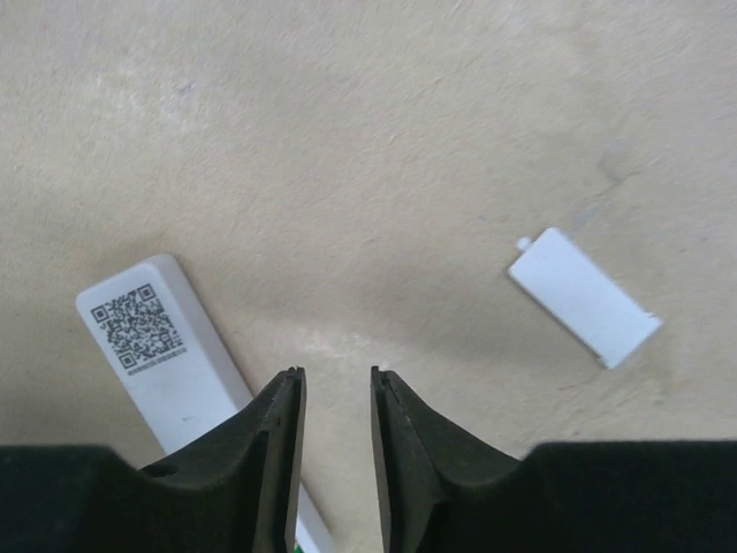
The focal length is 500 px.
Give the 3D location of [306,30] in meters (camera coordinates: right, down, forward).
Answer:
(-0.021, -0.085, 0.172)

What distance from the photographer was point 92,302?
0.565ft

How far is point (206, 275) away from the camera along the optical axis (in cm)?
19.2

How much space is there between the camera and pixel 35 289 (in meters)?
0.19

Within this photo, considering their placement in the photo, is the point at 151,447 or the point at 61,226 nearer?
the point at 61,226

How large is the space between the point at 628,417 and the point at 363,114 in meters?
0.16

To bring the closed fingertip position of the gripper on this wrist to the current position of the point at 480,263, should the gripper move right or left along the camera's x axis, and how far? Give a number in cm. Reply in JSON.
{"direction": "right", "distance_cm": 5.2}

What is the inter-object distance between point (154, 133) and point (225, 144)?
0.03 m

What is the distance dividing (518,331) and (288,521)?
12.7cm

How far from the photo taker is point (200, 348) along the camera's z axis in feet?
0.58

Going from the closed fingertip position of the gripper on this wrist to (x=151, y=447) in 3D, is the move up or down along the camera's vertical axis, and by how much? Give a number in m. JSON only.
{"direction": "down", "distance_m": 0.046}

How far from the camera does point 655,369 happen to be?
207 mm

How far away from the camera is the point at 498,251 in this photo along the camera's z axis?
0.19m

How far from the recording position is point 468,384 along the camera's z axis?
8.12 inches

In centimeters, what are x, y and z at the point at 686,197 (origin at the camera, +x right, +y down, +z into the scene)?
(11.8, -2.9, 19.0)

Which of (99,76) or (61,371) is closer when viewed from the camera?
(99,76)

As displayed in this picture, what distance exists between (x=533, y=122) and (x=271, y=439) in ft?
0.48

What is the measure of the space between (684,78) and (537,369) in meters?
0.12

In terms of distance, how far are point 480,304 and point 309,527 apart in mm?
113

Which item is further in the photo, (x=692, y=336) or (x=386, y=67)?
(x=692, y=336)

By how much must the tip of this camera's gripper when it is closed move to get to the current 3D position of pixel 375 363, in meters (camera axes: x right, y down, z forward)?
(0.012, 0.007, 0.055)

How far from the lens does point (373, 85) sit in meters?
0.18

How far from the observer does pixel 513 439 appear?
0.21 metres

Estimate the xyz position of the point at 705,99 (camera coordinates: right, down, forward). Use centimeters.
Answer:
(11.9, -6.3, 18.2)

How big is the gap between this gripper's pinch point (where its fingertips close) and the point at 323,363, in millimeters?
56
